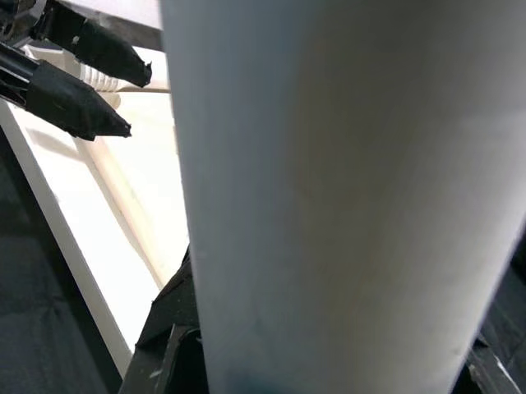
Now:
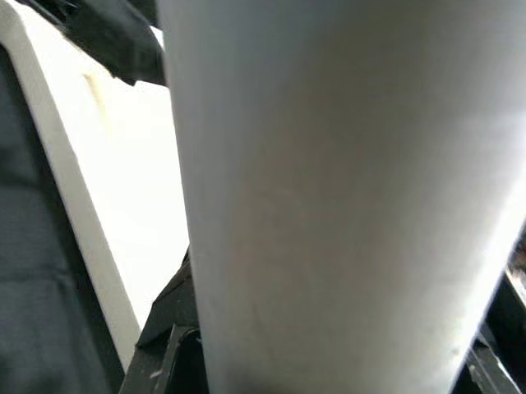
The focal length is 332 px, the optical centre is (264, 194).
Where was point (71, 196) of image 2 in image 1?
[65, 233]
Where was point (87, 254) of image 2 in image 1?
[84, 283]
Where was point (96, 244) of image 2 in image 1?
[90, 272]
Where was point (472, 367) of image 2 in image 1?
on the gripper
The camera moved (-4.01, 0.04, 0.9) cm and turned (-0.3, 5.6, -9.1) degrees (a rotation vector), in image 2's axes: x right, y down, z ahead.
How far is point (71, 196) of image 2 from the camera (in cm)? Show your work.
In image 1: (65, 233)
Lens distortion: small
Corrected for the turn = (65, 233) rotated by (0.3, -5.6, 9.1) degrees = (14, 197)
Disparity in x = 14 − 71 = -57 px
Pixels from centre = 14 − 264 = -250 px
Depth = (focal length × move right − pixels from centre × move ahead) / disparity = (332 × (-4.01) − (-250) × 0.9) / (-57) = (-1331.32 − (-225)) / (-57) = -1106.32 / (-57) = 19.4 cm
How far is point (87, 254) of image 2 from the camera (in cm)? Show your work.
In image 1: (84, 283)
Lens distortion: small
Corrected for the turn = (84, 283) rotated by (0.3, -5.6, 9.1) degrees = (27, 253)
Disparity in x = 27 − 87 = -60 px
Pixels from centre = 27 − 264 = -237 px
Depth = (focal length × move right − pixels from centre × move ahead) / disparity = (332 × (-4.01) − (-237) × 0.9) / (-60) = (-1331.32 − (-213.3)) / (-60) = -1118.02 / (-60) = 18.6 cm
